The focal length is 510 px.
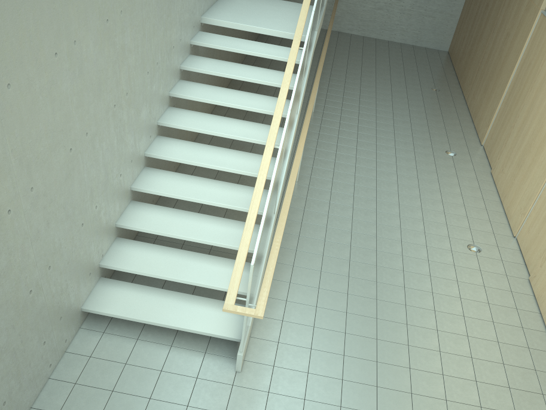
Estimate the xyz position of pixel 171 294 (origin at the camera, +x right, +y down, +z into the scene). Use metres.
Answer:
(-0.99, 0.85, 4.91)

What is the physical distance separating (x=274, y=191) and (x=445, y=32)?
1150 cm

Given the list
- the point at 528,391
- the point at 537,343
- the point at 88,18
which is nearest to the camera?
the point at 88,18

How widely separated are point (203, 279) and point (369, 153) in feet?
15.5

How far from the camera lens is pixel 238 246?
521 cm

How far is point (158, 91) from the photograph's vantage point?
6231mm

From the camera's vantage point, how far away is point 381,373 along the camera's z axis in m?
4.57

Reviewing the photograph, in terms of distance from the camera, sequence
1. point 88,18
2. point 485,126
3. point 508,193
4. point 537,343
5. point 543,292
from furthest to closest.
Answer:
point 485,126, point 508,193, point 543,292, point 537,343, point 88,18

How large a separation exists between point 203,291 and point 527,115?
552cm

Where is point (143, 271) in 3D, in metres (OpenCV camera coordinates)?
(-1.25, 0.62, 4.91)

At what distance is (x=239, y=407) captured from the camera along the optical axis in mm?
4011

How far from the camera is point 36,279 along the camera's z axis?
3.73 meters

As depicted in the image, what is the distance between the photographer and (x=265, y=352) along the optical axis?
15.1ft

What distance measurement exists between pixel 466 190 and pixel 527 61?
2.15m

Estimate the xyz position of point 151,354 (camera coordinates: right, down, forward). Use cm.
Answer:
(-110, 131, 441)

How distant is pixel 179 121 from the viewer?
639 centimetres

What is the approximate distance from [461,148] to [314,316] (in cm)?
557

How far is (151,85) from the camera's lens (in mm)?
5954

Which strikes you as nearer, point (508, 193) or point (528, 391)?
point (528, 391)

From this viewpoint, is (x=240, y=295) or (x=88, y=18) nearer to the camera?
(x=88, y=18)

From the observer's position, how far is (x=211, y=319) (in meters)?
4.68

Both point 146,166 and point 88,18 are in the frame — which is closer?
point 88,18

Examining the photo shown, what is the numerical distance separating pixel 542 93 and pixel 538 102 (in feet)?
0.37
